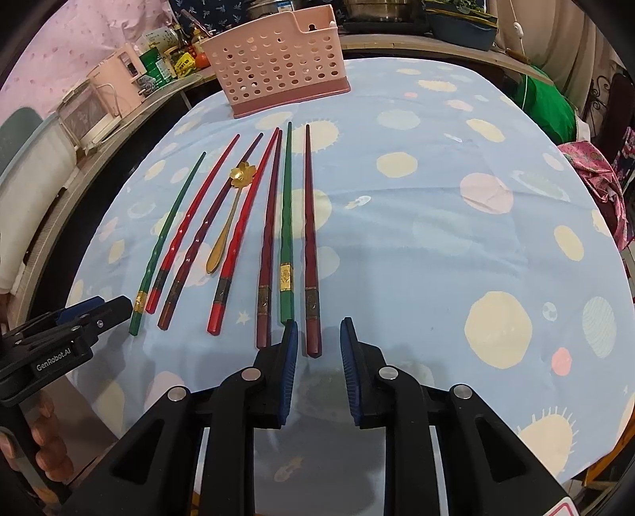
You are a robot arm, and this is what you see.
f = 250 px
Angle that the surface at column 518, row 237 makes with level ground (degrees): 0 deg
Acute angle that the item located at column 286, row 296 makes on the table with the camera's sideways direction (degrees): 89 deg
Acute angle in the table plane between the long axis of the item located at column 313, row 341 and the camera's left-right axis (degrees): 89 deg
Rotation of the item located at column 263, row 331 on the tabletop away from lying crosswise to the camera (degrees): 89 deg
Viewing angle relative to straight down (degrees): 34 deg
